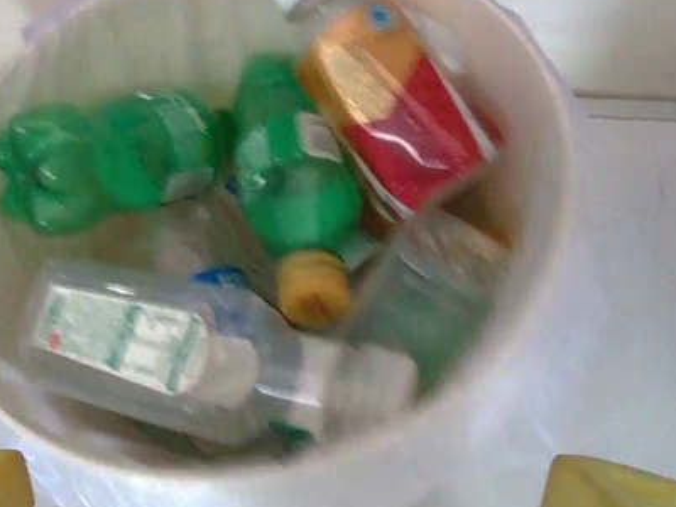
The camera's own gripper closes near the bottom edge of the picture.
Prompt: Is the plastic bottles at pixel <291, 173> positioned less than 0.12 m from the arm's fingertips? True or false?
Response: false

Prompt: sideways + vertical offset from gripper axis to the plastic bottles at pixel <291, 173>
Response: right: 0.002 m; down: 0.035 m

